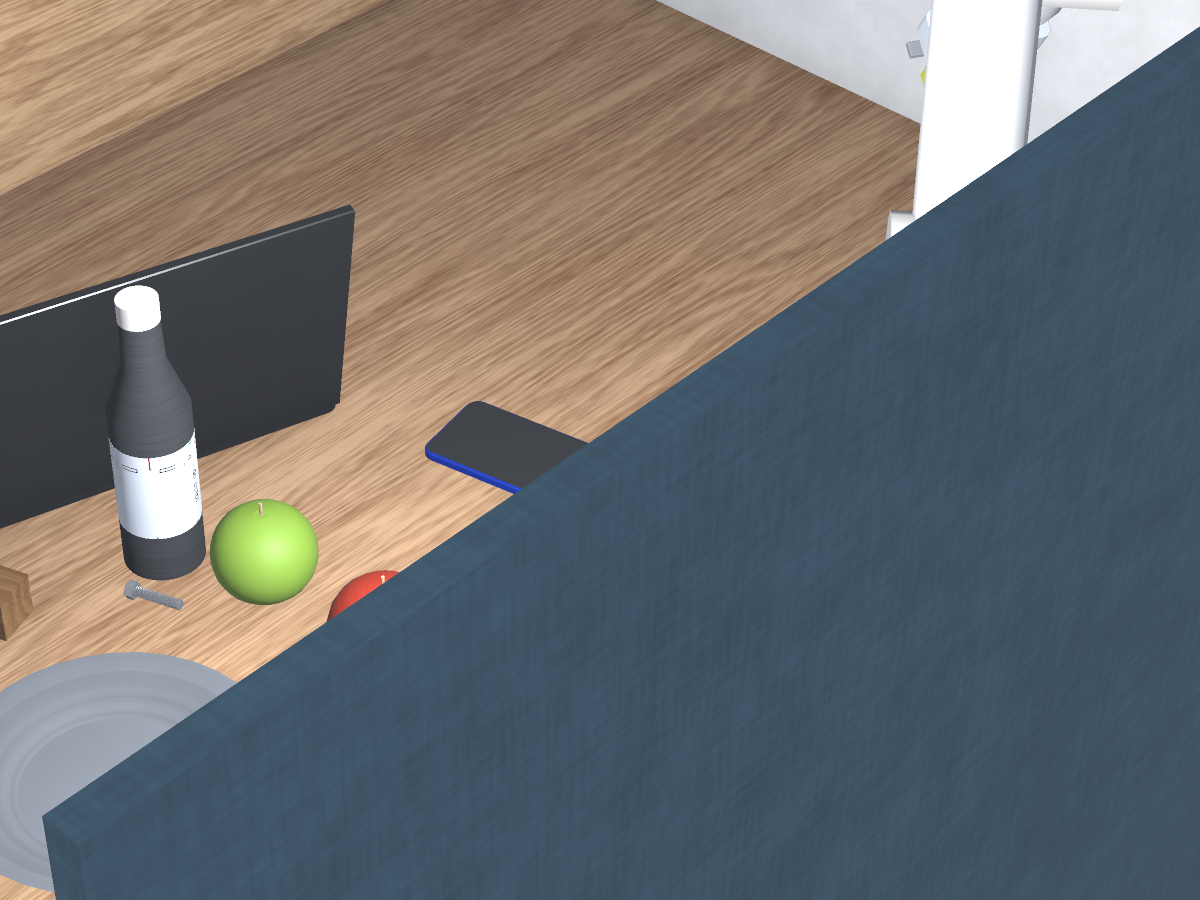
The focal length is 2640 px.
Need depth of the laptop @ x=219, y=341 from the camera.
Maybe 1.93 m.
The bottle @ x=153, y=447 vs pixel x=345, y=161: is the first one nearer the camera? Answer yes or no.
yes
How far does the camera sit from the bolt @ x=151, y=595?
Around 1.89 m.
